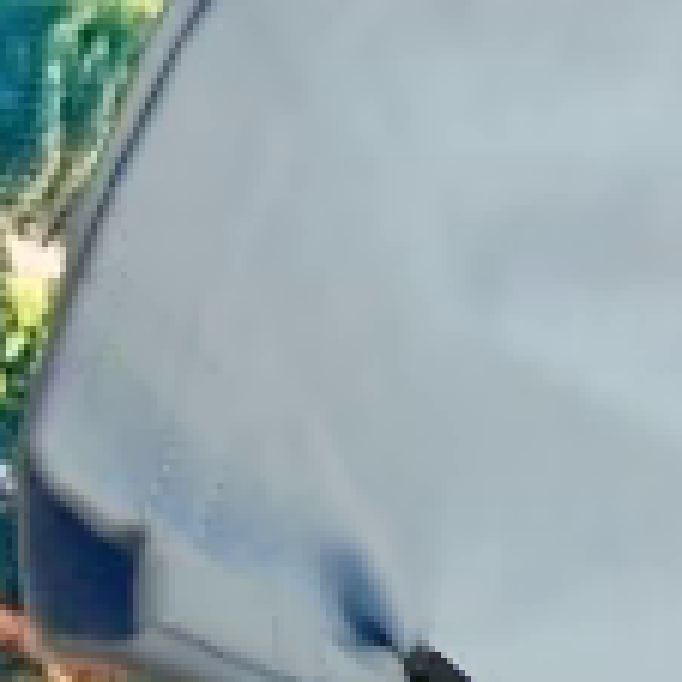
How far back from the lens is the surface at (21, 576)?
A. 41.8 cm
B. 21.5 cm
B

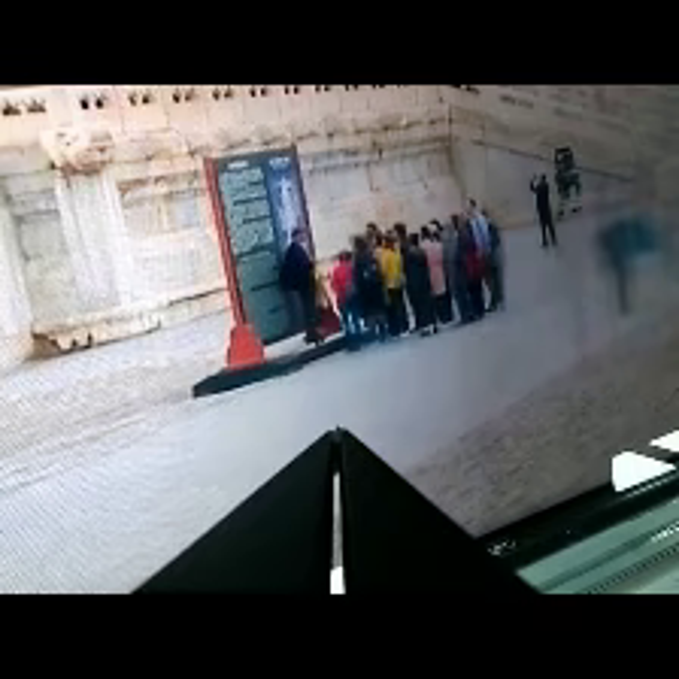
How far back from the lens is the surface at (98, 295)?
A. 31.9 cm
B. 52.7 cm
A

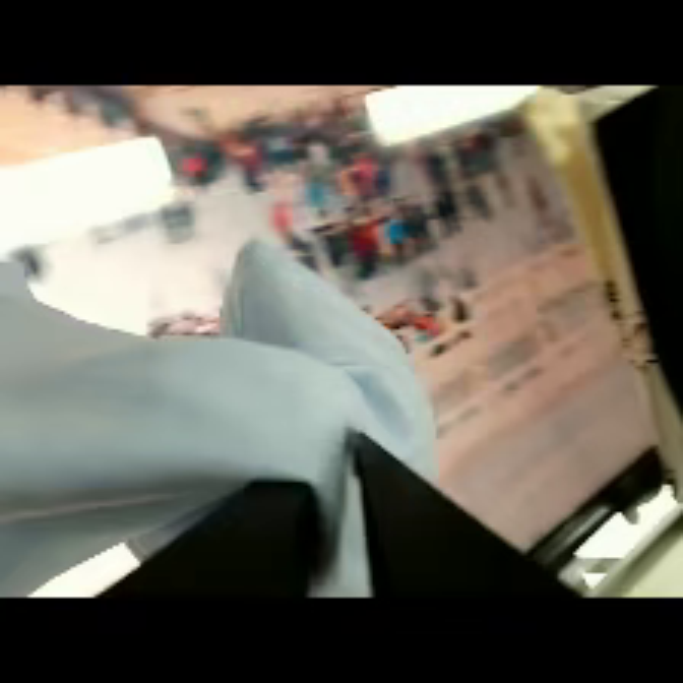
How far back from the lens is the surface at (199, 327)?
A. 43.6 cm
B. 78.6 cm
A

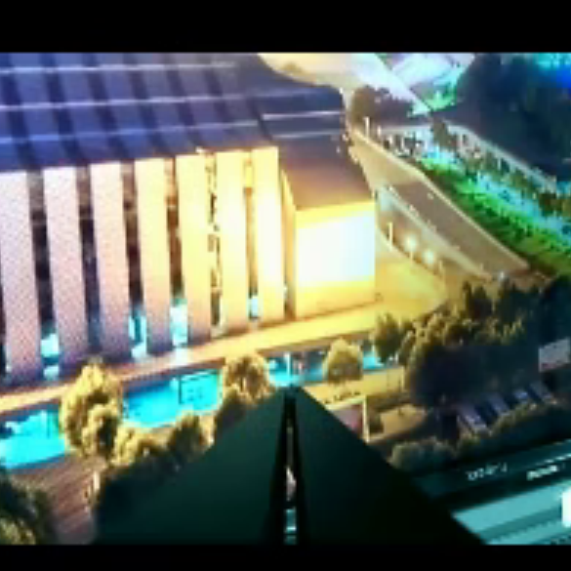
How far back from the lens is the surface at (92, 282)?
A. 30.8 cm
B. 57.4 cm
A

